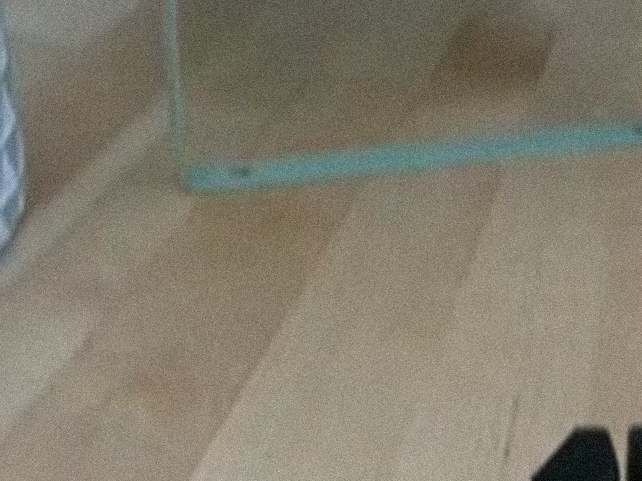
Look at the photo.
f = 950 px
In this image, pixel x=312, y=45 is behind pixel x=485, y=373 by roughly 0.177 m.
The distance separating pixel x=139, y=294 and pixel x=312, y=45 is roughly 0.191 m.
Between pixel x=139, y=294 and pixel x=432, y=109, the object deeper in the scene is pixel x=432, y=109.
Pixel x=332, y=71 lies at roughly 0.432 m from the camera.
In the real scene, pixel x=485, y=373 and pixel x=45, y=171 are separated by 0.173 m, point to point.
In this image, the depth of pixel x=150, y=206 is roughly 0.341 m.
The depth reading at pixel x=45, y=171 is 0.356 m.
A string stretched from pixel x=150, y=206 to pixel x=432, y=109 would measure 0.130 m.
